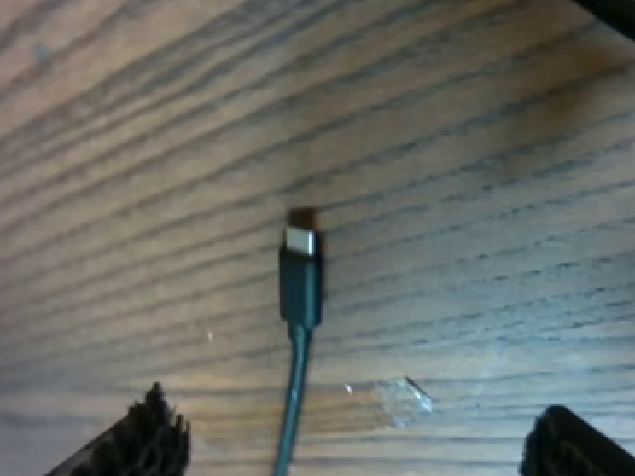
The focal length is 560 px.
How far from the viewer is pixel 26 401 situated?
21.0 centimetres

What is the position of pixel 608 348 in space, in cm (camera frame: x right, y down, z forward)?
(7.4, 2.8, 13.5)

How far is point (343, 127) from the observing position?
0.424 ft

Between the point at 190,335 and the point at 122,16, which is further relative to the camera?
the point at 190,335

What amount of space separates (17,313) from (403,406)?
0.420ft

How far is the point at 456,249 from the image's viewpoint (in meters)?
0.135

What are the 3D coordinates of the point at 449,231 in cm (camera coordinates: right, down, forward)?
(3.3, -0.2, 13.3)

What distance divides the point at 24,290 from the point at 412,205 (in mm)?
128

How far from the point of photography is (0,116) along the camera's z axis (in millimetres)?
156

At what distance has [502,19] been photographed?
109mm

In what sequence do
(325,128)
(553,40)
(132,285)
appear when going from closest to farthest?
(553,40), (325,128), (132,285)

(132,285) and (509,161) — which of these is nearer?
(509,161)

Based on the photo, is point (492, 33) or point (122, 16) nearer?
point (492, 33)

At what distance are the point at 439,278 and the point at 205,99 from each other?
0.073m

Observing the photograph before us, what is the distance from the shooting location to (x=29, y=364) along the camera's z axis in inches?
7.86

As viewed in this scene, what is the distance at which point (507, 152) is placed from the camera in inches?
4.75

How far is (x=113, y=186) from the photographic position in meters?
0.156

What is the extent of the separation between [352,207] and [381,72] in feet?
0.111

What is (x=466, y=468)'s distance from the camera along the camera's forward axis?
16.6 centimetres

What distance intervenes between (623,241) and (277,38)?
9.2 cm

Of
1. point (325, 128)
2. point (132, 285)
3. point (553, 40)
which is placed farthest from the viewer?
point (132, 285)

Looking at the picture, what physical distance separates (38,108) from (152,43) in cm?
4.0

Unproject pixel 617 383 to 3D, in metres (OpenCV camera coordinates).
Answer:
(0.079, 0.038, 0.139)
